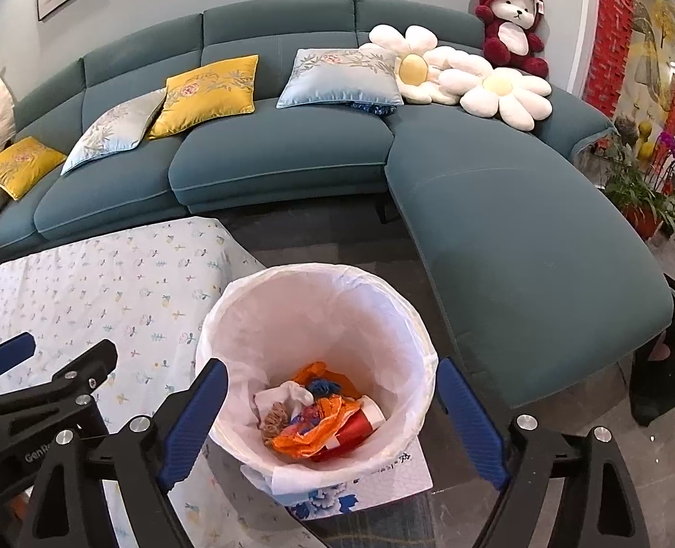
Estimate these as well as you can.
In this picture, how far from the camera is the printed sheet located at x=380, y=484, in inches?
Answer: approximately 15.9 inches
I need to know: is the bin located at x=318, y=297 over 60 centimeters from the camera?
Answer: no
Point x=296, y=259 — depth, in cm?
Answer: approximately 102.2 centimeters
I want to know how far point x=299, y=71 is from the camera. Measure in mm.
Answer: approximately 945 millimeters
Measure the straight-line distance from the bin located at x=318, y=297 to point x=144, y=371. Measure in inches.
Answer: approximately 9.7 inches
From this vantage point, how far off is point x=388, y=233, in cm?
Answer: approximately 110.4 centimeters
